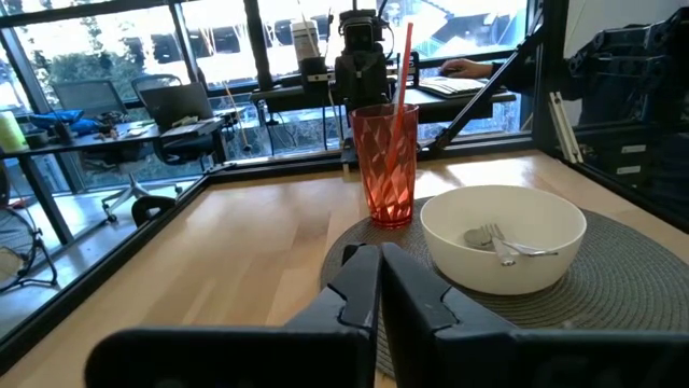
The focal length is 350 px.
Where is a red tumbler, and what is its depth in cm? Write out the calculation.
Position in the image: (389, 182)
Endpoints: (384, 105), (384, 227)
Span in the image = 227 - 105 = 122 px
Actual span ~ 17.2 cm
Distance = focal length * actual span / span in the image = 350 * 17.2 / 122 = 49.3 cm
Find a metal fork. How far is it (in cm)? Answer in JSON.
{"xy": [508, 262], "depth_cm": 28.1}
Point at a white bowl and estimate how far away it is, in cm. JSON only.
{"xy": [542, 222], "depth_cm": 37.7}
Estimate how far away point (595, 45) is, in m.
0.824
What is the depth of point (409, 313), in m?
0.069
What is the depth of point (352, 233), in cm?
47.6
